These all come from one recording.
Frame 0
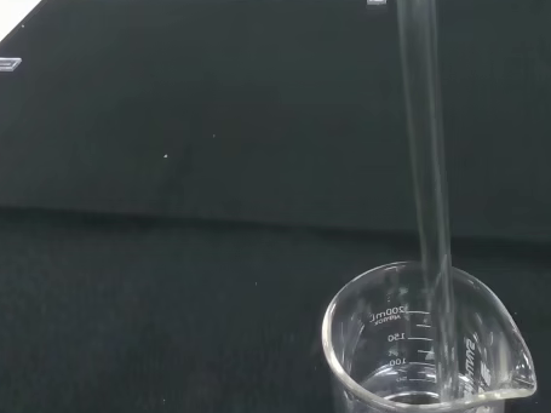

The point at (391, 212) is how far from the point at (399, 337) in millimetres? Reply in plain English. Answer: They're about 150 mm apart.
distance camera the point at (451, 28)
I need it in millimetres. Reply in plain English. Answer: Somewhere near 614 mm.
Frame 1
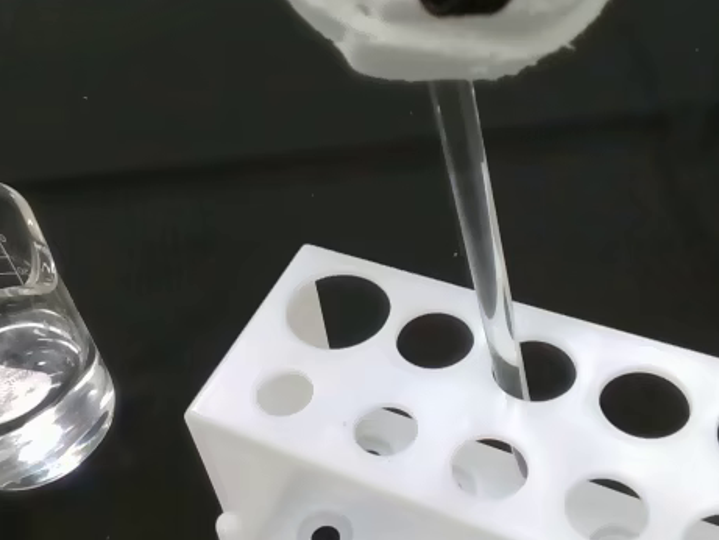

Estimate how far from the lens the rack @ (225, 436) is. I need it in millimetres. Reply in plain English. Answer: The rack @ (225, 436) sits about 259 mm away.
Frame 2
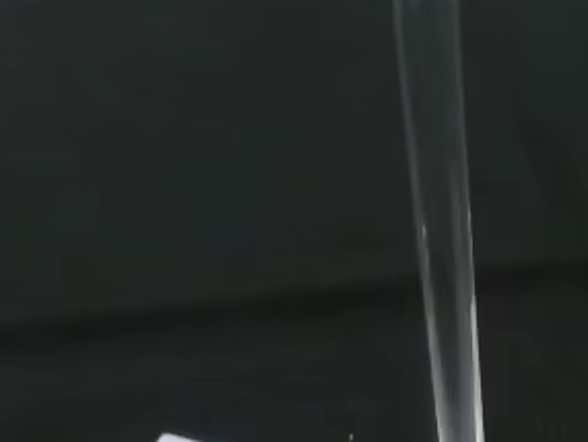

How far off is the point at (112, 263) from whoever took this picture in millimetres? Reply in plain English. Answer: Looks like 523 mm.
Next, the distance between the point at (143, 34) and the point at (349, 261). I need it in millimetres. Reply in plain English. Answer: Approximately 234 mm.
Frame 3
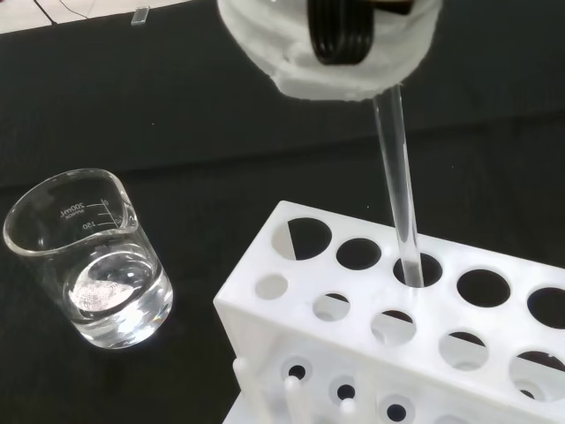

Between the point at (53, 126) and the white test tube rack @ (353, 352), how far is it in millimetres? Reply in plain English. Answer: Close to 436 mm.
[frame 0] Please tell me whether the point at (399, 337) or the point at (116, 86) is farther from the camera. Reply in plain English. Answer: Probably the point at (116, 86).
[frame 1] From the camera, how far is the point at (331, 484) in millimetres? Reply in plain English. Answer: 254 mm, roughly.
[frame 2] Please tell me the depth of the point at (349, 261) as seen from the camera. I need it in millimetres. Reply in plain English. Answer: It's about 512 mm away.
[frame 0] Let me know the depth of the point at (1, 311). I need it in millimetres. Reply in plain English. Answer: It's 434 mm away.
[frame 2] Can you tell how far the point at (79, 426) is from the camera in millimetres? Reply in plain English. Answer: 448 mm or so.
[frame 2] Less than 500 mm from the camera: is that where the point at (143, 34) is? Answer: no
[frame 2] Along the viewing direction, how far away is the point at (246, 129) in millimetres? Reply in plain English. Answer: Approximately 598 mm.
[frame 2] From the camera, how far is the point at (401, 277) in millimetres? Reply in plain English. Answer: 501 mm.
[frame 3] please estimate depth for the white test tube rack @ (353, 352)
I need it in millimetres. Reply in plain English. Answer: I'd say 229 mm.
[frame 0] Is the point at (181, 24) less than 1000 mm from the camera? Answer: yes
